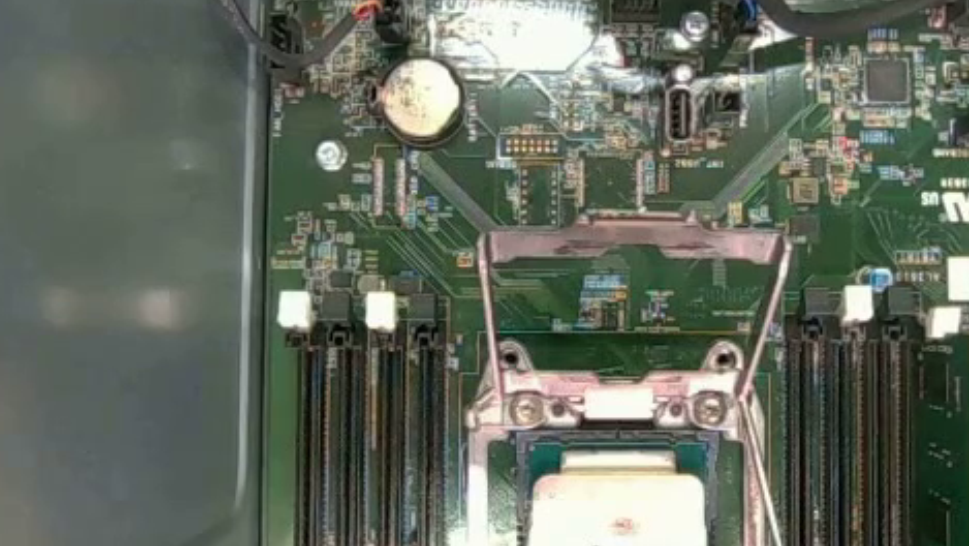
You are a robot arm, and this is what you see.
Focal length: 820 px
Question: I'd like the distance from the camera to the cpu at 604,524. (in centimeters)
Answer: 19.8

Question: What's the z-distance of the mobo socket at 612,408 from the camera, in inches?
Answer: 8.2

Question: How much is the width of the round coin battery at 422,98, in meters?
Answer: 0.021

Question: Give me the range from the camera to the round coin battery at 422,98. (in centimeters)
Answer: 20.9

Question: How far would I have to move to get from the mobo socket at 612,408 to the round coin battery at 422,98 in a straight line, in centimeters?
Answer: 9.2

